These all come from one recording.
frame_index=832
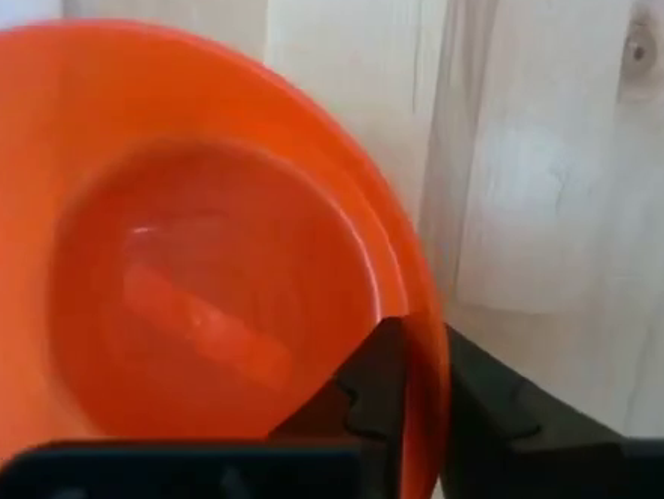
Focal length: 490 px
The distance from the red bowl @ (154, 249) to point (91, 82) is 47 mm.
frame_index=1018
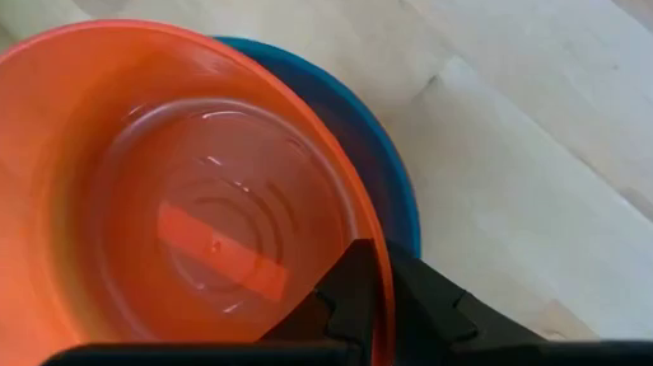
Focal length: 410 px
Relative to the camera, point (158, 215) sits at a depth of 148 mm.
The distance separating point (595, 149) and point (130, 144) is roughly 161 mm.
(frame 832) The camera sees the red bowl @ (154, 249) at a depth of 146 mm.
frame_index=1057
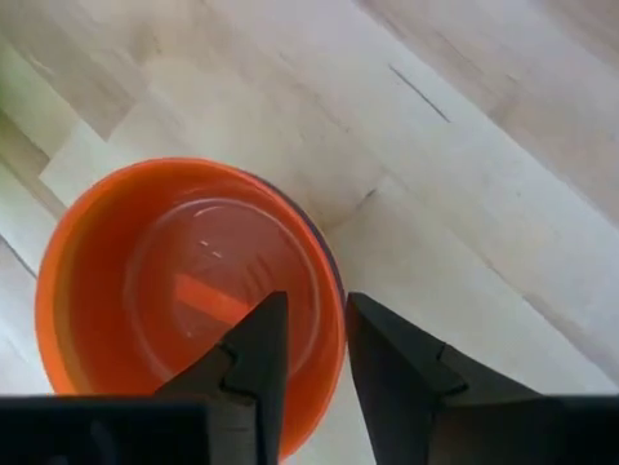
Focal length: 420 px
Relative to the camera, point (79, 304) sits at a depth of 144 mm.
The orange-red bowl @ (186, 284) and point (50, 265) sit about 54 mm from each other.
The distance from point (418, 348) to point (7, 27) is 280 mm.
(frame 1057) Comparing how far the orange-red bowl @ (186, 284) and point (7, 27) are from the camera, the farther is point (7, 27).
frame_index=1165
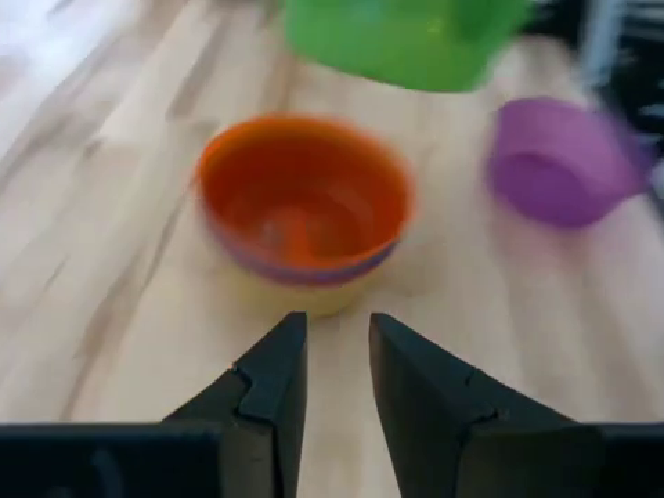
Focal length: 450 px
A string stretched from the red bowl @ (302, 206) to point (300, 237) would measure 24 mm.
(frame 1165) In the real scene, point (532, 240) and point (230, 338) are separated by 237 mm, point to point.
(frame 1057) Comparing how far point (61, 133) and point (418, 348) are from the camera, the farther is point (61, 133).
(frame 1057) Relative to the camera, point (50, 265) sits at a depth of 133 mm.
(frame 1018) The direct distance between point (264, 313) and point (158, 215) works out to 51 mm.
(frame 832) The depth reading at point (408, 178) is 152 mm.
